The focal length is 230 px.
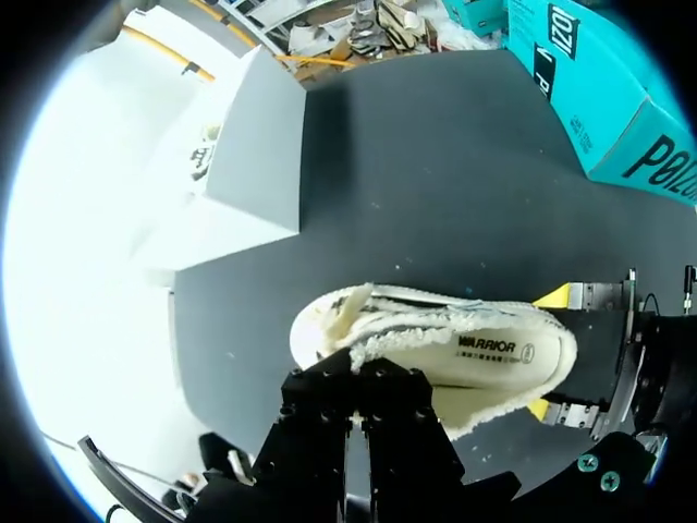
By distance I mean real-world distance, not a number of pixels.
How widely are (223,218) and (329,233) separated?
122 millimetres

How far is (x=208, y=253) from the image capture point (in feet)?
1.06

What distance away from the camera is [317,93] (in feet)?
1.04

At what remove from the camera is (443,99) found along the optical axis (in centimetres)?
22.7

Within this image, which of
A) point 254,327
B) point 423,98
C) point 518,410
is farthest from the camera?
point 254,327

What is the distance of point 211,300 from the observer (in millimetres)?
351

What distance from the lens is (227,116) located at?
0.17 metres

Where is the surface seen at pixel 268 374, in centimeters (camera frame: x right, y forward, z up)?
(-12.0, 28.2, -14.9)

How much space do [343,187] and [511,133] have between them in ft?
0.73

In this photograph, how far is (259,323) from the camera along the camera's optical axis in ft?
0.97

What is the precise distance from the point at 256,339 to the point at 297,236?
157 mm

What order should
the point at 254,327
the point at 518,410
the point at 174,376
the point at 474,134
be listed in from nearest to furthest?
the point at 518,410
the point at 474,134
the point at 254,327
the point at 174,376

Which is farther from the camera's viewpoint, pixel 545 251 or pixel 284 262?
pixel 284 262

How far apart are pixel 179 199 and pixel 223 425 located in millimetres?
508

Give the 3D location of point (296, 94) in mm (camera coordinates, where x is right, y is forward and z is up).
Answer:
(-97, 296, 289)

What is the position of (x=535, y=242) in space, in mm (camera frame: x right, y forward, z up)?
(178, 175, 25)

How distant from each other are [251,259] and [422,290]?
0.24 meters

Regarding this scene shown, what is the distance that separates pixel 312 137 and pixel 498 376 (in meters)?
0.37

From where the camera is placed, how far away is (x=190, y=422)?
901 millimetres

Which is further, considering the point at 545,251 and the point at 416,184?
the point at 416,184

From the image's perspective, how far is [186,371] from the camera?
387 millimetres

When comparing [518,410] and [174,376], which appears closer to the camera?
[518,410]

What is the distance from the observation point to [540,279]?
0.17 meters
